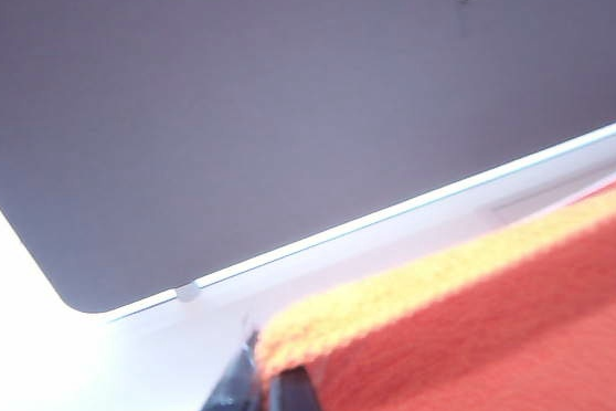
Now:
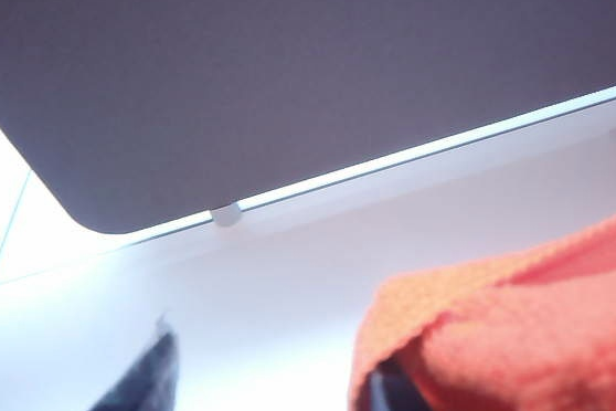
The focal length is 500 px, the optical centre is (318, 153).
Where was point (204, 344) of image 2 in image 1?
[172, 395]
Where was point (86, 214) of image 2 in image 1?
[73, 298]
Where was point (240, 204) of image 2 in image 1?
[198, 283]
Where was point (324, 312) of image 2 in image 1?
hidden
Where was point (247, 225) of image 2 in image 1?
[205, 300]
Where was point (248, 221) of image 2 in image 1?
[206, 296]
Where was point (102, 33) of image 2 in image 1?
[97, 159]
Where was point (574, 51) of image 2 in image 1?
[441, 153]
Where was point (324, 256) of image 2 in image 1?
[266, 319]
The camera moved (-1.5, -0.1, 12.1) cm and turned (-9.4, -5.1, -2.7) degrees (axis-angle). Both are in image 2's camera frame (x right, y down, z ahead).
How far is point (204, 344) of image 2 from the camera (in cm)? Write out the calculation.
Same point in image 1: (172, 395)
Lens distortion: small
Corrected for the turn = (172, 395) rotated by (9.4, 5.1, 2.7) degrees = (218, 291)
Shift in y = 291 - 344 = -53 px
Pixels from centre = 291 - 153 = 138 px
Depth = (focal length × move down - pixels from centre × move ahead) / shift = (500 × (-0.1) - 138 × 12.1) / (-53) = (-50 - 1669.8) / (-53) = -1719.8 / (-53) = 32.4 cm
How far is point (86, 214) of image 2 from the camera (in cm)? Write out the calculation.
Same point in image 1: (73, 298)
Lens distortion: small
Corrected for the turn = (73, 298) rotated by (9.4, 5.1, 2.7) degrees = (128, 199)
Shift in x = 128 - 86 = 42 px
Pixels from centre = 128 - 318 = -190 px
Depth = (focal length × move right - pixels from centre × move ahead) / shift = (500 × (-1.5) - (-190) × 12.1) / 42 = (-750 - (-2299)) / 42 = 1549 / 42 = 36.9 cm
